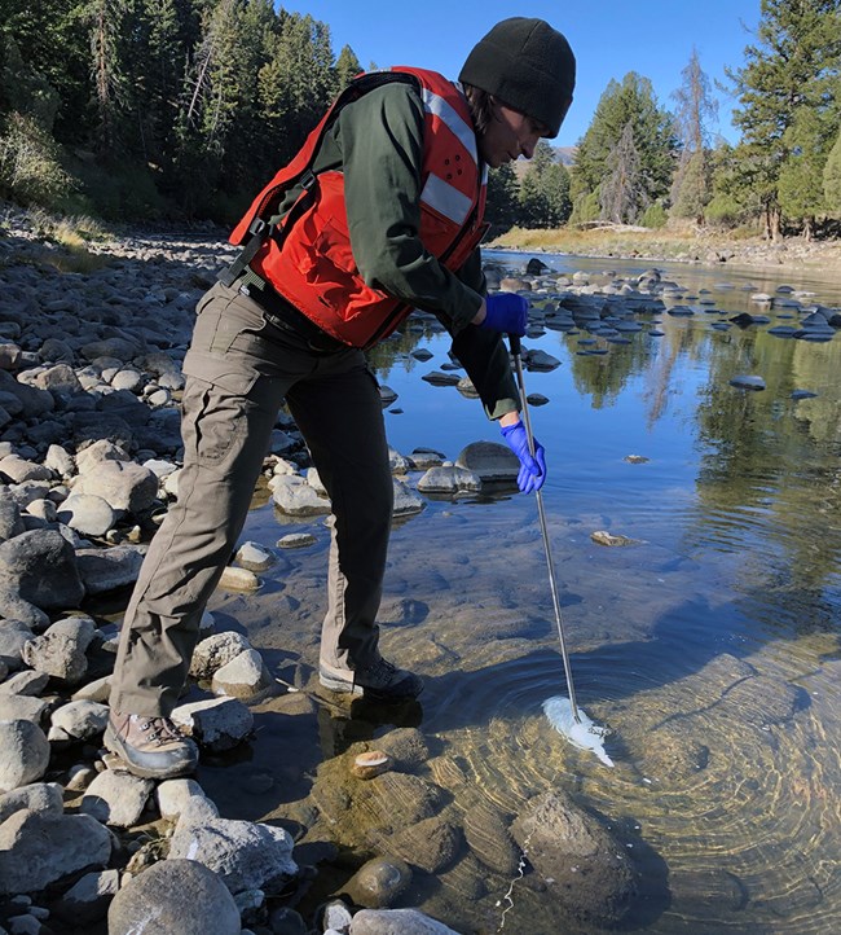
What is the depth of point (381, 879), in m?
2.58
